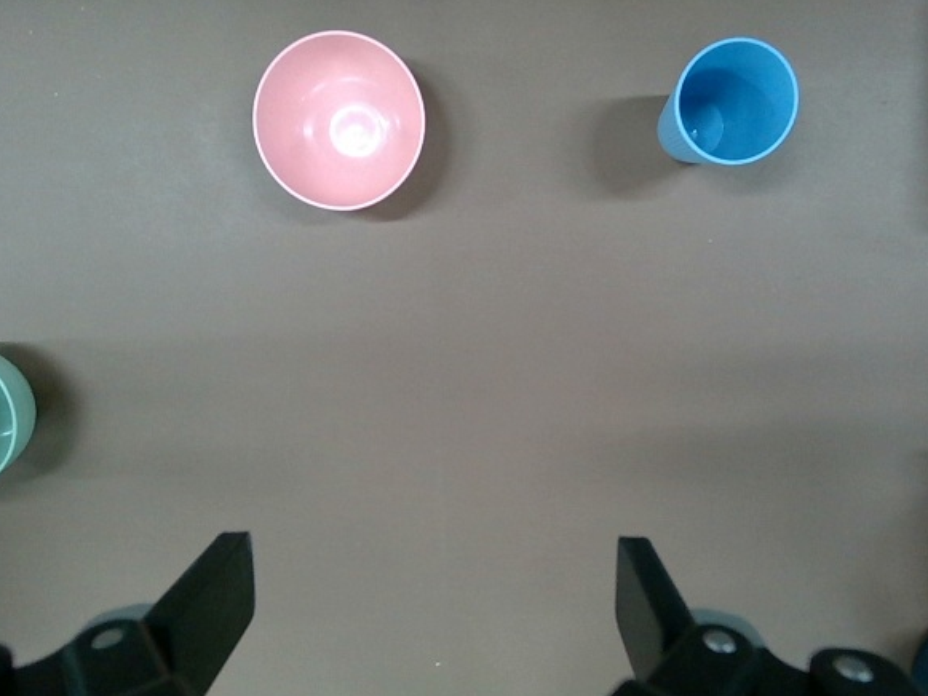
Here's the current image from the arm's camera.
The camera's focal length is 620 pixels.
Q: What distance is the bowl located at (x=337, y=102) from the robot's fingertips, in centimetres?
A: 44.6 centimetres
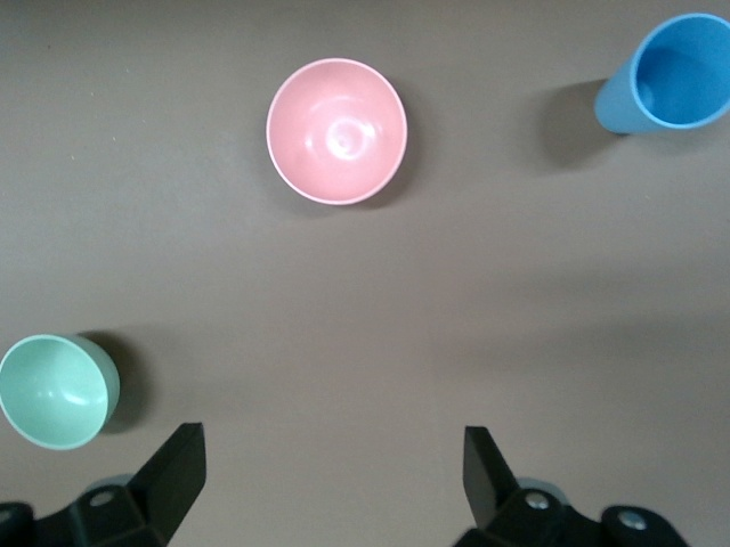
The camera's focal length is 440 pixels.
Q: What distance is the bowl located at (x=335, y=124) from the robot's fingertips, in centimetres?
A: 37.2 centimetres
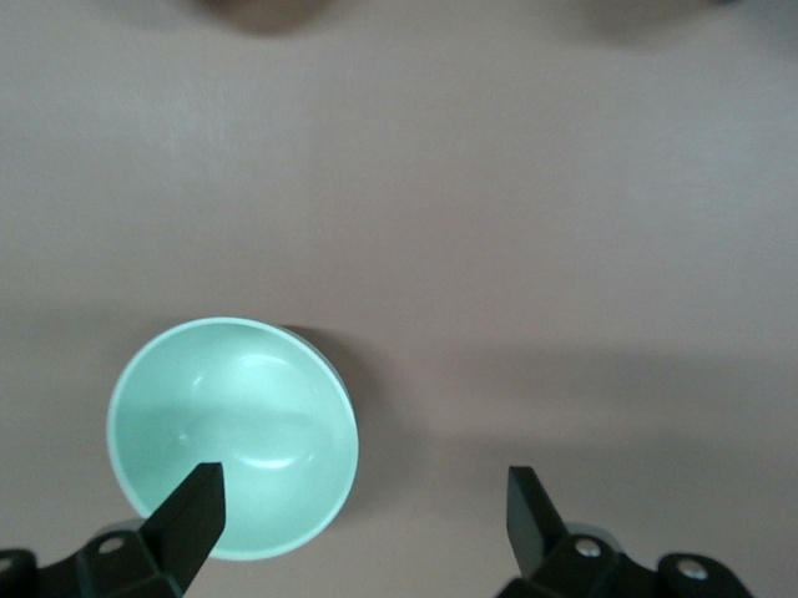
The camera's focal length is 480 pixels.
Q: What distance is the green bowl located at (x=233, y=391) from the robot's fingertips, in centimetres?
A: 17.1 centimetres
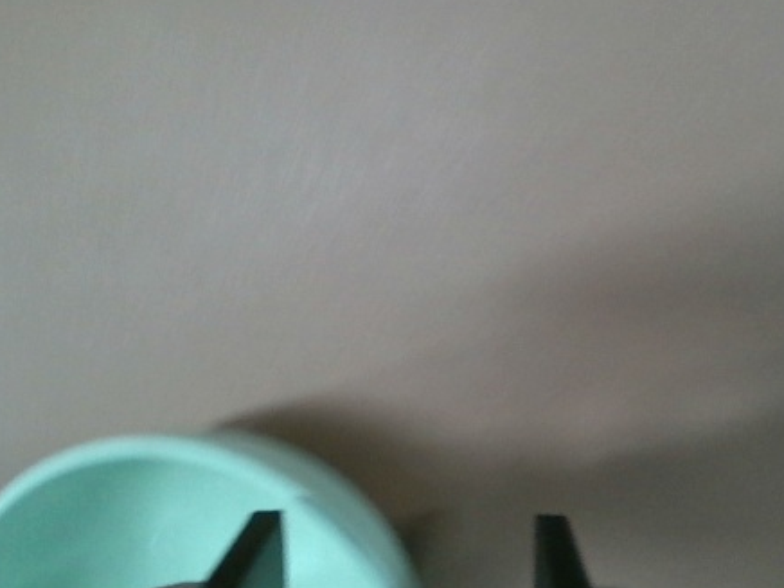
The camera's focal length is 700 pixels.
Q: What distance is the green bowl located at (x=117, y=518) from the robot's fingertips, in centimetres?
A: 10.7 centimetres
